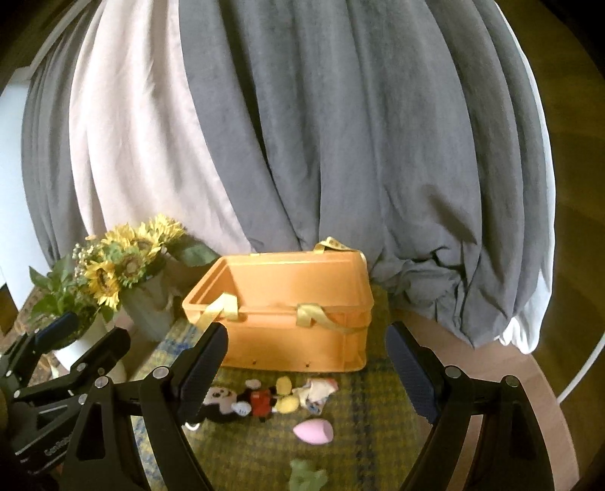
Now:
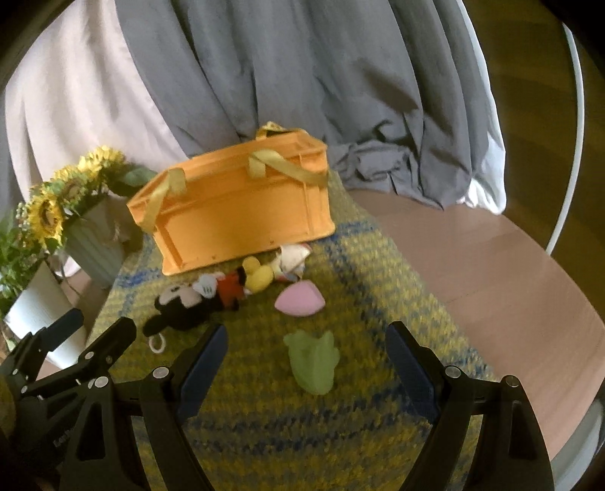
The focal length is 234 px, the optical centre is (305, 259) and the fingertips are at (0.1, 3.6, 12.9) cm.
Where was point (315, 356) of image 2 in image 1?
[306, 485]
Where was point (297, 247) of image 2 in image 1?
[325, 385]
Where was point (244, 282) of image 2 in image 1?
[274, 404]
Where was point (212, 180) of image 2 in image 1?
[262, 315]
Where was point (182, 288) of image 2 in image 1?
[222, 396]
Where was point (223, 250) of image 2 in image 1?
[263, 360]
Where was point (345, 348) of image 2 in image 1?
[335, 475]
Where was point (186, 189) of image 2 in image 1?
[237, 317]
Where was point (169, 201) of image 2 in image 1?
[221, 318]
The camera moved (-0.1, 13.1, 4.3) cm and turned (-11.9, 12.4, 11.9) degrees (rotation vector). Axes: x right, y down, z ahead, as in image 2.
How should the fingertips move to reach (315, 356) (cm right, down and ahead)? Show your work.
Same point in image 1: (306, 485)
Lens distortion: too large to triangulate
Depth by eye ≈ 16.7 cm
Right of the camera ≈ 0.7 cm
Down from the camera ≈ 7.4 cm
From the fingertips = (right, down, depth) - fingertips = (0.7, 7.4, 16.7) - (0.1, 3.6, 12.9) = (0.6, 3.8, 3.8) cm
Would the fingertips close on that exact spot? no
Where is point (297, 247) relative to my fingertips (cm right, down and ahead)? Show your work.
Same point in image 1: (325, 385)
Lens distortion: too large to triangulate
Depth by eye ≈ 29.9 cm
Right of the camera = (x - centre x) · depth / focal length = (297 - 305) · 29.9 / 234 = -1.0 cm
Down from the camera = (y - centre y) · depth / focal length = (247 - 259) · 29.9 / 234 = -1.5 cm
From the fingertips = (right, down, depth) - fingertips = (-1.0, -1.5, 29.9) - (0.1, 3.6, 12.9) = (-1.1, -5.1, 17.0) cm
Would the fingertips close on that exact spot? no
